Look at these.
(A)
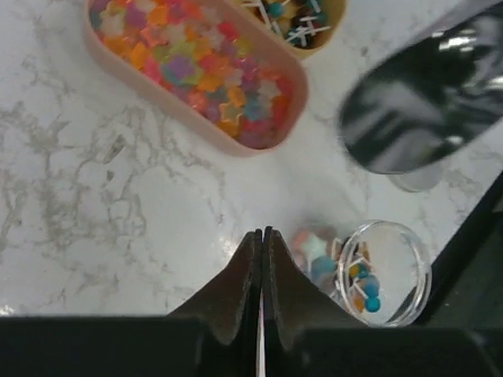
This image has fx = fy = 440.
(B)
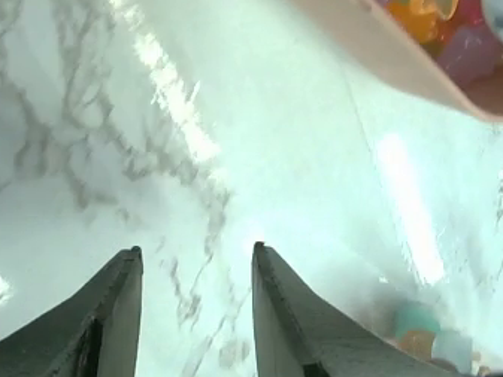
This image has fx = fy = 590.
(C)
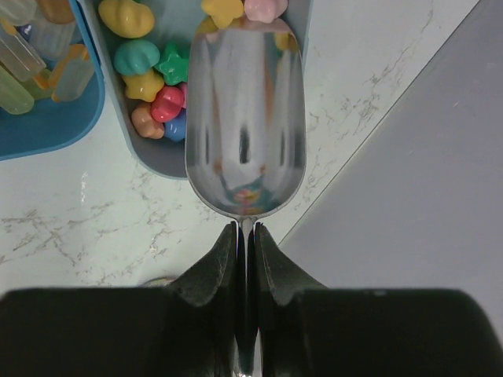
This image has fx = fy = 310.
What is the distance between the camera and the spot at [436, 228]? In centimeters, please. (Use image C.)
29.6 centimetres
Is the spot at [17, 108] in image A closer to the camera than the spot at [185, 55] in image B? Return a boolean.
false
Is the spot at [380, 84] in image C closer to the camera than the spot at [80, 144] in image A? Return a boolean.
true
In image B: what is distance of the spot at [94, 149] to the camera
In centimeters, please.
15.7 centimetres
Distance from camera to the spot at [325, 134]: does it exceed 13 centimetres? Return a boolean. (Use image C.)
true
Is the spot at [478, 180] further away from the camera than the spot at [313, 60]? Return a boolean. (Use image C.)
true
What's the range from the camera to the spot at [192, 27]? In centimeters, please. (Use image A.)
37.6 centimetres
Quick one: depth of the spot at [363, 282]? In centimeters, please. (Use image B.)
23.4 centimetres
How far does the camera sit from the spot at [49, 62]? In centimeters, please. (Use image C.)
15.6 centimetres
